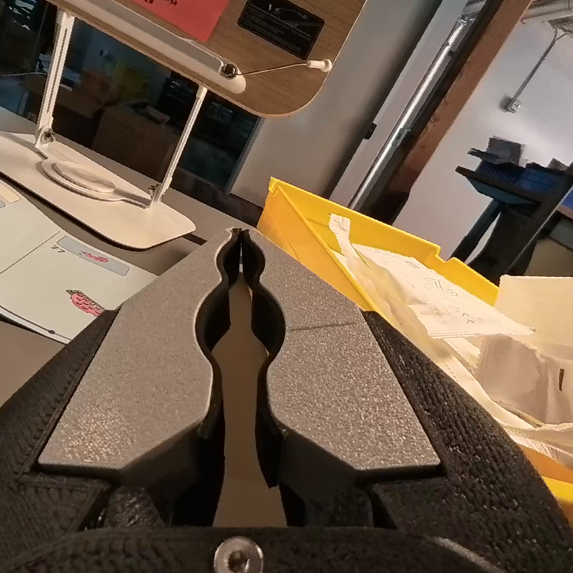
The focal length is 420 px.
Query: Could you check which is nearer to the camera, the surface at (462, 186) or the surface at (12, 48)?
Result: the surface at (12, 48)
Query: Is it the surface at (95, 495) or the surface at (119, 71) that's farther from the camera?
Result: the surface at (119, 71)
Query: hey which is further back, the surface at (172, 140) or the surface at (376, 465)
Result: the surface at (172, 140)
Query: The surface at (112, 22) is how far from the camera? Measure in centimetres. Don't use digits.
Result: thirty-four centimetres
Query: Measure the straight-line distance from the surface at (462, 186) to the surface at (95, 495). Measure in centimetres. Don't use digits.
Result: five hundred twenty centimetres
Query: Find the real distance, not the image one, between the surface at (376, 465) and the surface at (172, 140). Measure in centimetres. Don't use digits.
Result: two hundred ninety-six centimetres
